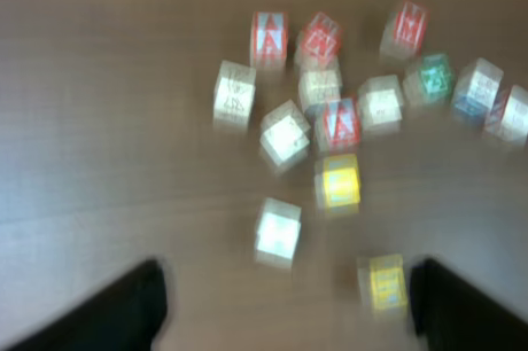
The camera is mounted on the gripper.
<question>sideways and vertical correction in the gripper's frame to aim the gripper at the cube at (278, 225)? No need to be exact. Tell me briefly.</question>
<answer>Move the gripper 1 cm left and 11 cm down.</answer>
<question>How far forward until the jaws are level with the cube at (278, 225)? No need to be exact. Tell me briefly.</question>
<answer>17 cm along the approach axis.</answer>
